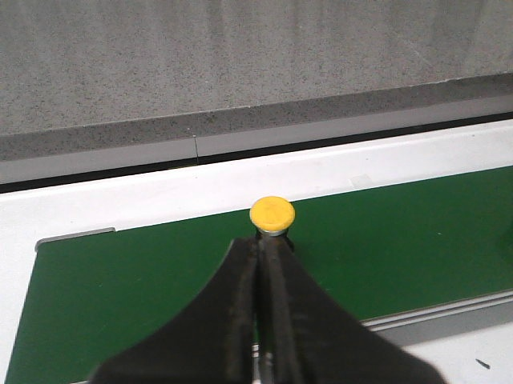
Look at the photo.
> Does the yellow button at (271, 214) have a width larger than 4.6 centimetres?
No
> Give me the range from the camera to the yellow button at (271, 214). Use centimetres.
Approx. 31.1 centimetres
